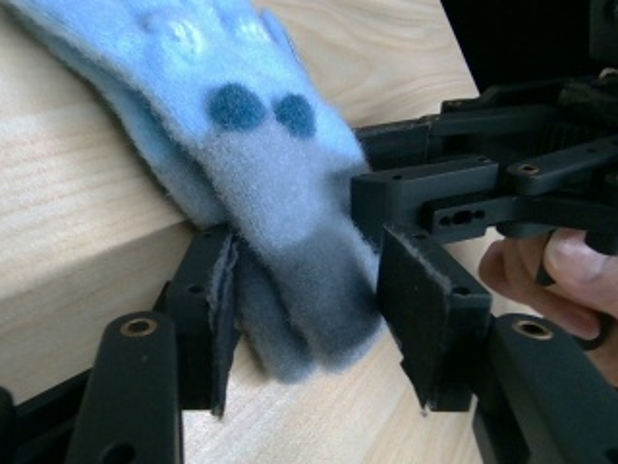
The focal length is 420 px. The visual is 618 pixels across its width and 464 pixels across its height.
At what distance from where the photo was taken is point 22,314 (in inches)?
2.86

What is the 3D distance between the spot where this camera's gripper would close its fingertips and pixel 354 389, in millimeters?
53

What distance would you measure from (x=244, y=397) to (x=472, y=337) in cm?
6.1

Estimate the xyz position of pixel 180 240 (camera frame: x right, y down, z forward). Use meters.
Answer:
(-0.030, 0.002, 0.095)

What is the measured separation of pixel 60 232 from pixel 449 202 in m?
0.09

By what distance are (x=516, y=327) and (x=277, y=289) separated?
4.8cm

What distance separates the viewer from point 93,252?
0.09 meters

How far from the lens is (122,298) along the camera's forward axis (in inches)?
3.47

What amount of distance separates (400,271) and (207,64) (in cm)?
5.9

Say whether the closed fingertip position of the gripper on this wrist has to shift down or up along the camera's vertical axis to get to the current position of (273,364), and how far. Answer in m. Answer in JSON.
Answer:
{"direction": "down", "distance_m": 0.023}

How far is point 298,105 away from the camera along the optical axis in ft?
0.32

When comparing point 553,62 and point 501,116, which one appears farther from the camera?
point 553,62

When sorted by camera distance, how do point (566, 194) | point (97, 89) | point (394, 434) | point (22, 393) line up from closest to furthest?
point (22, 393) < point (97, 89) < point (566, 194) < point (394, 434)

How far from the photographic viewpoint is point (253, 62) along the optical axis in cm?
9.7

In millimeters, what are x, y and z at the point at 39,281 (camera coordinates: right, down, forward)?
(-52, 10, 76)

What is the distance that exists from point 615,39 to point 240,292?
16.5 centimetres

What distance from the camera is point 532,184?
0.381 ft

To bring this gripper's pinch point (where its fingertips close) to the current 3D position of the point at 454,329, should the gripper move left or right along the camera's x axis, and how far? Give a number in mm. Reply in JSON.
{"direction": "right", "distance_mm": 24}

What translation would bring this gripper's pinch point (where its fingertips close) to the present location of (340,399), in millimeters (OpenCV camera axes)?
(10, 45, 19)

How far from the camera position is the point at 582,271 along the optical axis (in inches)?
5.21

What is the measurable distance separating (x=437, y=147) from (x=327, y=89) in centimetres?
5.4

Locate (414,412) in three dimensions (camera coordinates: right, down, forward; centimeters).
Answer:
(3.9, 6.9, 16.3)

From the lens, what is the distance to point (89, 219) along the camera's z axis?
0.09 meters

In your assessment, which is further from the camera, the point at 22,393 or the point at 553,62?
the point at 553,62

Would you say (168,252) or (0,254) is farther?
(168,252)

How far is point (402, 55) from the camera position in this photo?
266mm

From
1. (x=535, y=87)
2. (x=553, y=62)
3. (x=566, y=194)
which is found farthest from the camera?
(x=553, y=62)
